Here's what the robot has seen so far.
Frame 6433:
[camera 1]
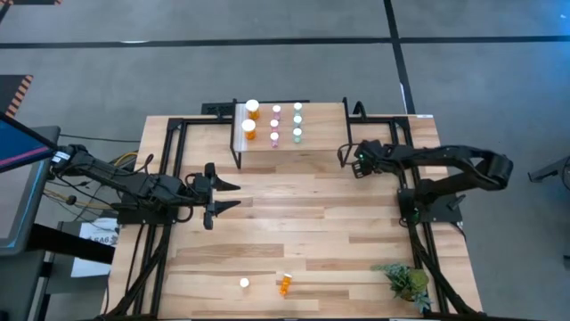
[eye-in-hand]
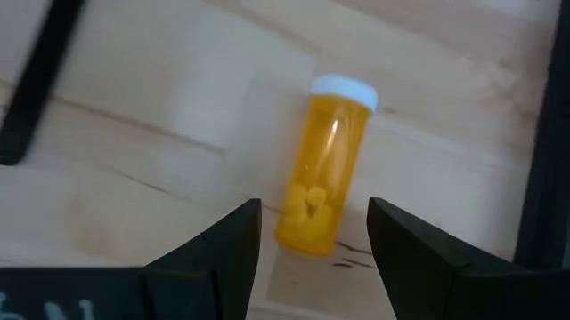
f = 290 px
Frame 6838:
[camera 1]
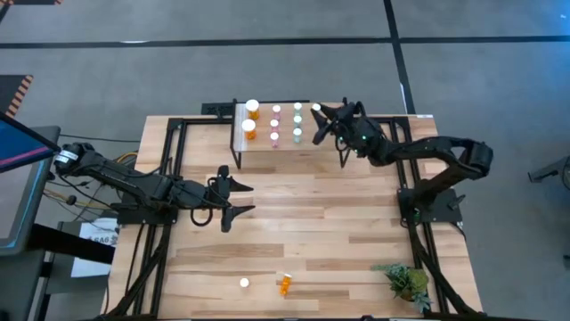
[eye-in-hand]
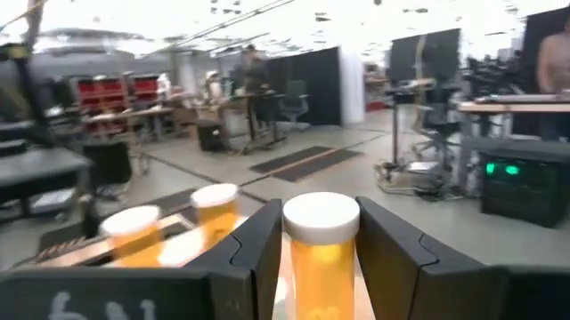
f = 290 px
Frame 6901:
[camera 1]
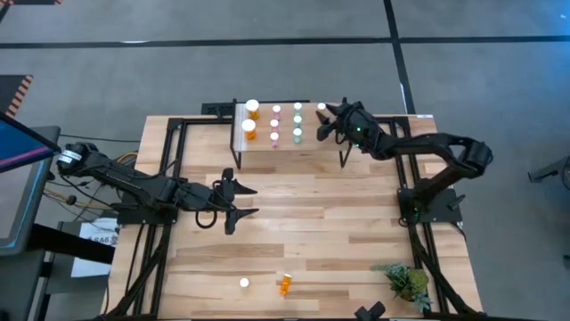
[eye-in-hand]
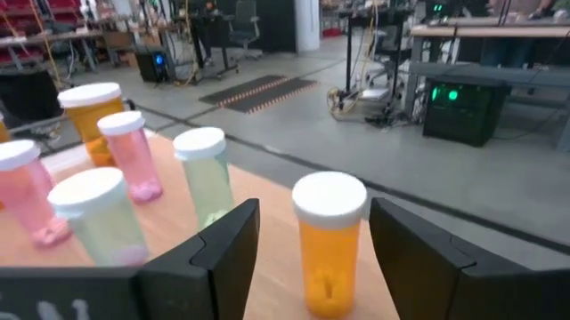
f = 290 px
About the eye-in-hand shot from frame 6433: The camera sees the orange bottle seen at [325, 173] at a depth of 0.11 metres.
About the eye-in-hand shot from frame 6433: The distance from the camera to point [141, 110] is 0.11 metres.
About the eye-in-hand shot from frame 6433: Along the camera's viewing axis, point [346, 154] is 0.11 metres out.
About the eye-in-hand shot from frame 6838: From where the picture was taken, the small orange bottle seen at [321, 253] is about 0.09 metres away.
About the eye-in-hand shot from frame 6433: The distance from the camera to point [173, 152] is 0.11 metres.
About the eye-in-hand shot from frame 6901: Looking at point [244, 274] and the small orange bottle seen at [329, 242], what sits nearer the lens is point [244, 274].
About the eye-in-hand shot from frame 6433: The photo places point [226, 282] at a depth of 0.06 metres.
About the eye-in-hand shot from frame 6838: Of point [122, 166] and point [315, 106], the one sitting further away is point [315, 106].
